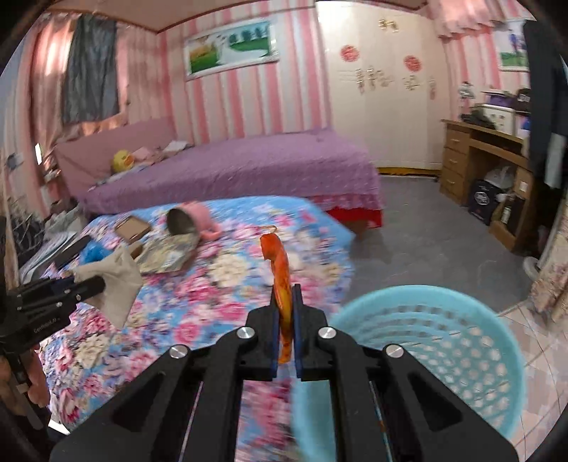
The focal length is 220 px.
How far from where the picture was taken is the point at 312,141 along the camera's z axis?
141.8 centimetres

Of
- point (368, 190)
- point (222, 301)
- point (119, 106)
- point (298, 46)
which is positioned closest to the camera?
point (222, 301)

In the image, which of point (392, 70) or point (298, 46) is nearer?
point (392, 70)

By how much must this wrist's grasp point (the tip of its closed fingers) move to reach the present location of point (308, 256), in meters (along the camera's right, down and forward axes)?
(0.036, -0.001, 0.208)

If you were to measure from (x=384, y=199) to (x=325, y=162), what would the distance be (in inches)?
38.10

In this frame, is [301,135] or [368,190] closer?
[368,190]

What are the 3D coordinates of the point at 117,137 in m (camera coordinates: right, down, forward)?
(-1.766, -1.011, 1.643)

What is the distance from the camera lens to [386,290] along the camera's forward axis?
0.23 meters

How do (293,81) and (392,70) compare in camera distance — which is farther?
(293,81)

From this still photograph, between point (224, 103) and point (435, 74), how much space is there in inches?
107.38

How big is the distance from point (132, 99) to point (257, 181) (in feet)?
7.92

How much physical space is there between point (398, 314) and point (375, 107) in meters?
2.36

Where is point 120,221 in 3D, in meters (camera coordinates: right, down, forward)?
(-0.483, -0.036, 0.511)

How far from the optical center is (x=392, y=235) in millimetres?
1218

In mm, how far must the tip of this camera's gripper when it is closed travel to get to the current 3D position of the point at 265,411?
109

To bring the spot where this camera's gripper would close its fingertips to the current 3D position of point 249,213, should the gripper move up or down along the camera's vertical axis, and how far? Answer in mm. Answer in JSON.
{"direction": "up", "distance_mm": 77}

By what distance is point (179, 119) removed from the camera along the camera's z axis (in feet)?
8.57

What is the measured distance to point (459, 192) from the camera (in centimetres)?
144.8

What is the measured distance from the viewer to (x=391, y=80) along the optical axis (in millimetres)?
1723

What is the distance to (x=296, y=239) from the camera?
1.185 feet

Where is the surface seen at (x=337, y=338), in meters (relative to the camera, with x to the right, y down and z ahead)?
(0.019, 0.039, 0.073)

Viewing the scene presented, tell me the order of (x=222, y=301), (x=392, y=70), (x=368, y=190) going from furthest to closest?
(x=392, y=70) > (x=368, y=190) > (x=222, y=301)

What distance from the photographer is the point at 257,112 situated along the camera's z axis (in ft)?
8.42

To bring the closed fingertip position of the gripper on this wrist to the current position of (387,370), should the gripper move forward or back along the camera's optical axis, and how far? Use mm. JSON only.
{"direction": "back", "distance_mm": 75}

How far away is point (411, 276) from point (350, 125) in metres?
1.76

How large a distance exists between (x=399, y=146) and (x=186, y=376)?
2637mm

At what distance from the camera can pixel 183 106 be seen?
2517 millimetres
